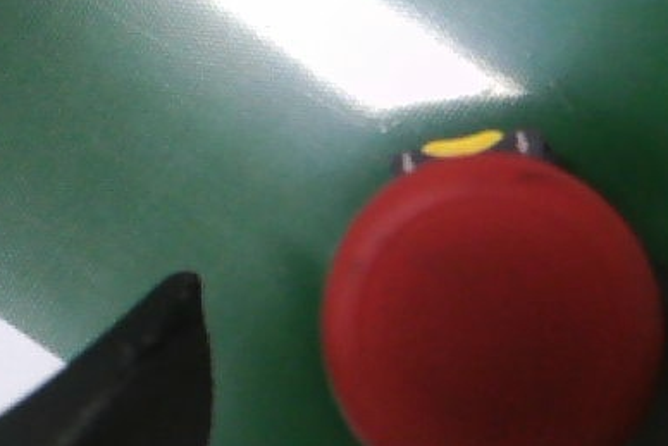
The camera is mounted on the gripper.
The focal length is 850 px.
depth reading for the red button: 0.097 m
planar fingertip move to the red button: 0.007 m to the right / 0.012 m up
